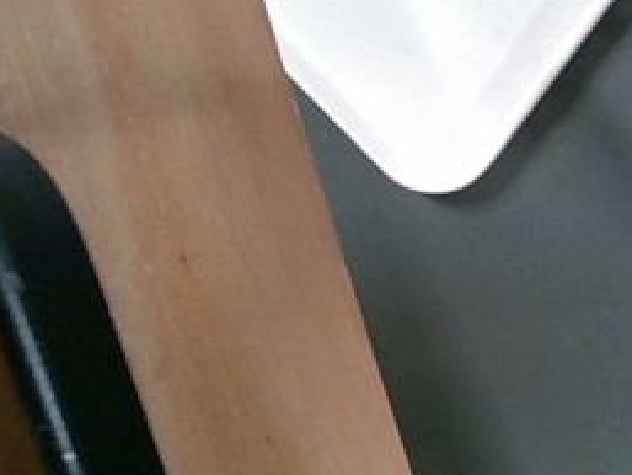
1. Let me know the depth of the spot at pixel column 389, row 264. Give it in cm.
41.1 cm from the camera.
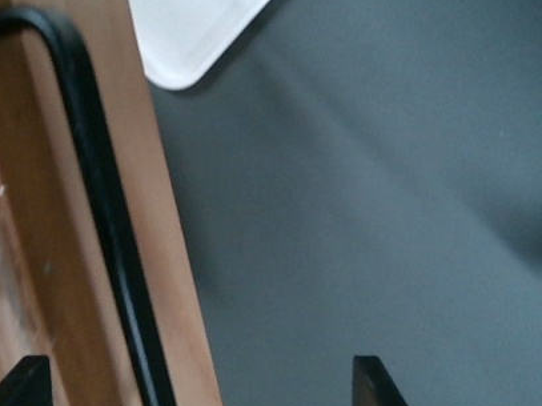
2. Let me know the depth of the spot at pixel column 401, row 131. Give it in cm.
38.4 cm from the camera.
